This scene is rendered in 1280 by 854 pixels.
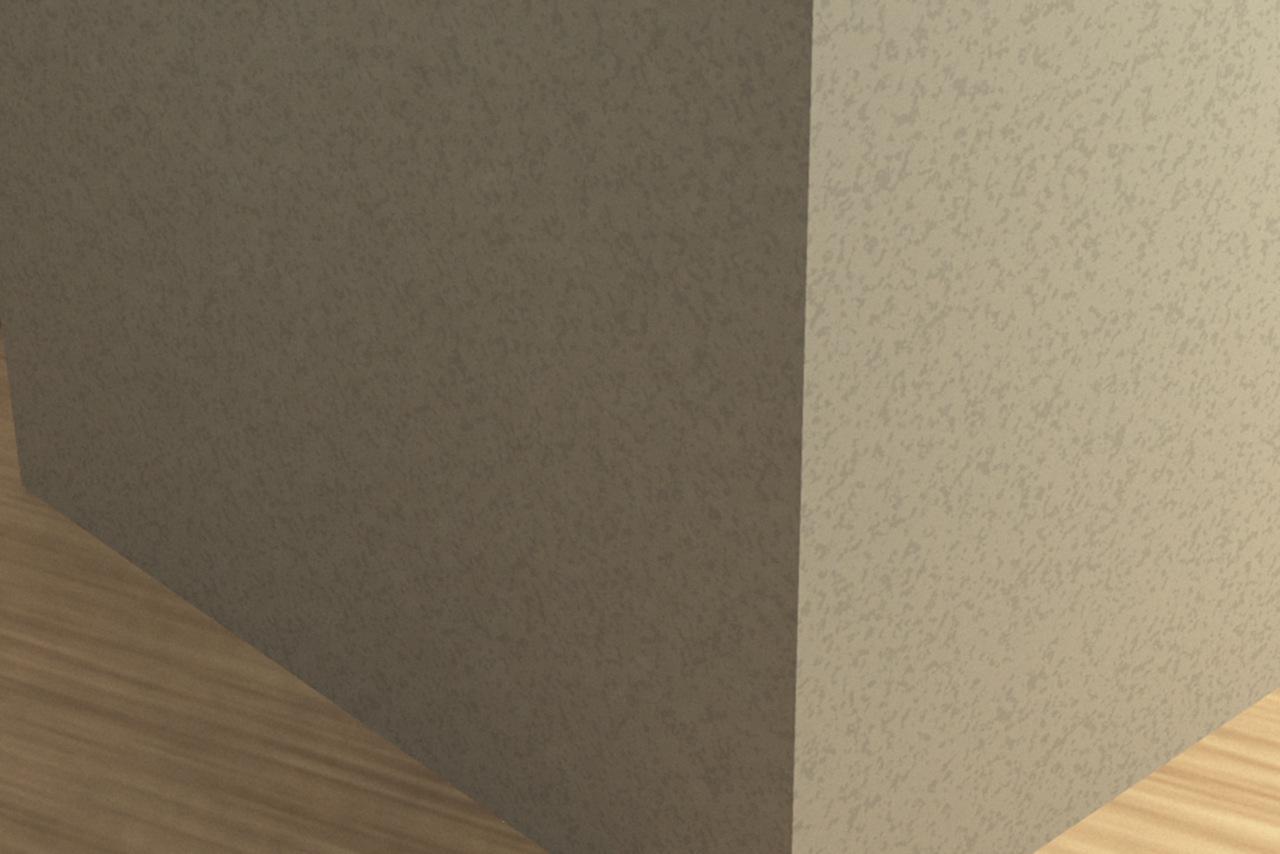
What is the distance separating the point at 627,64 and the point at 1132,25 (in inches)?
3.66

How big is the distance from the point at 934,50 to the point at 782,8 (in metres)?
0.03

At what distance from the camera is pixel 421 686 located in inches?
26.74

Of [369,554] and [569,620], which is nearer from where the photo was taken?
[569,620]

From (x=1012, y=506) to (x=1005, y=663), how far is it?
0.04 meters

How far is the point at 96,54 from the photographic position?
681 mm

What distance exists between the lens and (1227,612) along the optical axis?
2.241 feet

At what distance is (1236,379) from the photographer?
2.126 ft

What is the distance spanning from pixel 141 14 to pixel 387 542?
0.391 ft

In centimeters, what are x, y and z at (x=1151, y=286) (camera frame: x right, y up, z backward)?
(9.7, 2.7, -61.2)

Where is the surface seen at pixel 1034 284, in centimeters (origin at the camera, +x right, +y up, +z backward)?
(7.1, 2.6, -58.5)

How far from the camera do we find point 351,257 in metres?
0.64

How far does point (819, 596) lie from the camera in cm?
57.6

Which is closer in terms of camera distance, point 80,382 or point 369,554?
point 369,554

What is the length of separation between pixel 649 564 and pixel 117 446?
186 mm

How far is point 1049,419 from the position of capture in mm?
606

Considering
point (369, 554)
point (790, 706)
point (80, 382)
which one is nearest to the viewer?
point (790, 706)

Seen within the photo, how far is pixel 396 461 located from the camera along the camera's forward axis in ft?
2.14

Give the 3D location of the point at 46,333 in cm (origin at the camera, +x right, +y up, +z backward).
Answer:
(-13.7, 2.2, -74.5)

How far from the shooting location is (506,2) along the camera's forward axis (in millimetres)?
569

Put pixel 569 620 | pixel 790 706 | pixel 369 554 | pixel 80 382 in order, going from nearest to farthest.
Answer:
pixel 790 706 < pixel 569 620 < pixel 369 554 < pixel 80 382

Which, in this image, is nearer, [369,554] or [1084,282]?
[1084,282]

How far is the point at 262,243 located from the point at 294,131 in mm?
33
